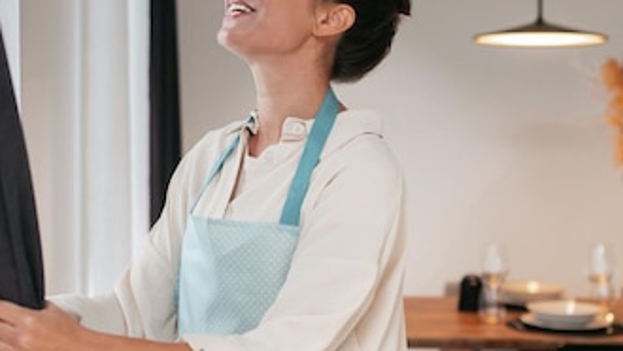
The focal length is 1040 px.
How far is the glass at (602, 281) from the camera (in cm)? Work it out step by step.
Endpoints: (602, 243), (606, 310)
Physical size ≈ 22.1 cm
Size in the image = √((606 - 602)² + (310 - 243)²) = 67 px
Depth = focal length × physical size / size in the image = 1040 × 22.1 / 67 = 343.0 cm
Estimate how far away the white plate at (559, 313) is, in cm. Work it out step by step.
Endpoints: (526, 313), (604, 316)
Physical size ≈ 24.0 cm
Size in the image = √((604 - 526)² + (316 - 313)²) = 78 px
Depth = focal length × physical size / size in the image = 1040 × 24.0 / 78 = 320.0 cm
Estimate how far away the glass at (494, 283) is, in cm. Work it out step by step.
Endpoints: (494, 243), (494, 323)
Physical size ≈ 26.1 cm
Size in the image = 323 - 243 = 80 px
Depth = focal length × physical size / size in the image = 1040 × 26.1 / 80 = 339.3 cm
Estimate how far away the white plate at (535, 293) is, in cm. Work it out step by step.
Endpoints: (501, 292), (563, 292)
Physical size ≈ 22.5 cm
Size in the image = 563 - 501 = 62 px
Depth = focal length × physical size / size in the image = 1040 × 22.5 / 62 = 377.4 cm
